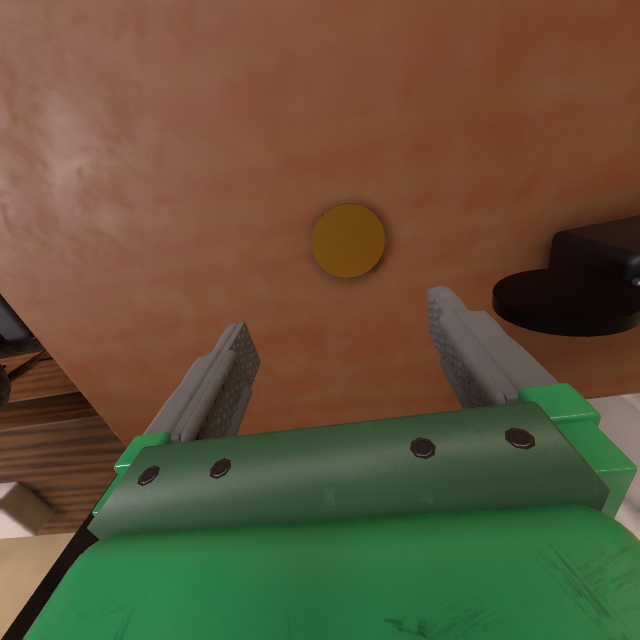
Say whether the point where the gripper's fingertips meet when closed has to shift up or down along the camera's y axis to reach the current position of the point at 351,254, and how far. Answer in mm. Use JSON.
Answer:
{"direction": "up", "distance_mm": 70}

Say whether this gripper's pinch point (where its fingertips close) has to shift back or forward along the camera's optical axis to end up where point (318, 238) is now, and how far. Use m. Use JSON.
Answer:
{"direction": "forward", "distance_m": 0.127}

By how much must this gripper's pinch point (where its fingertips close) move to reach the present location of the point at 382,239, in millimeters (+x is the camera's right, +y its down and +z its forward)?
(52, -83, 124)

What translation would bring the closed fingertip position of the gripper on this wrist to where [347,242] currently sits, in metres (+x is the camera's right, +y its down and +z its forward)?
(0.018, -0.081, 0.127)

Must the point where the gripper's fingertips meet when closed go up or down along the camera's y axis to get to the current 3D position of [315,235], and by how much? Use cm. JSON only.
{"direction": "up", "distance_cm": 8.7}

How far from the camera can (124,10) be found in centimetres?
21.3

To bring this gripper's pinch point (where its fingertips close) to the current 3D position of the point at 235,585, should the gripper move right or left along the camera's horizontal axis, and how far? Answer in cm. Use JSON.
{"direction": "left", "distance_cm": 2.2}

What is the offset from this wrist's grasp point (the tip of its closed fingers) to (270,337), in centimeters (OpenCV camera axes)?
(-7.0, 1.7, 19.5)

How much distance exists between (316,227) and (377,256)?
0.067 m

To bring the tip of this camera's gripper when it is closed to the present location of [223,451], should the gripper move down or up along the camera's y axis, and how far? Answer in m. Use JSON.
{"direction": "down", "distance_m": 0.026}

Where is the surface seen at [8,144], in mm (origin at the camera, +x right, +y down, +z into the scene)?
(-285, -160, 260)

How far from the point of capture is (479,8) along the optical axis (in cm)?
20.4

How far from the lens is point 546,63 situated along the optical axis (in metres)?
0.217

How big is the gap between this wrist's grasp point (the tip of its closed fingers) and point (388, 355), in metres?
0.217

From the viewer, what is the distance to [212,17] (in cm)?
21.3

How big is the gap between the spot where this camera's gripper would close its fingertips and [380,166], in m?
0.180

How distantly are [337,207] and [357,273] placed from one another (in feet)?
0.223

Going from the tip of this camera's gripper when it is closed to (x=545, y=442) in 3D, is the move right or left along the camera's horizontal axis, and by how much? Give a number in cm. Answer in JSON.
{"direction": "right", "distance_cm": 3.2}

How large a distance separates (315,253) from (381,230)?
0.068m

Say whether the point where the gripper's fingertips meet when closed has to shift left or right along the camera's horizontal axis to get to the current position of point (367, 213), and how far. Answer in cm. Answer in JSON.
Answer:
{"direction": "right", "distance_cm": 3.6}
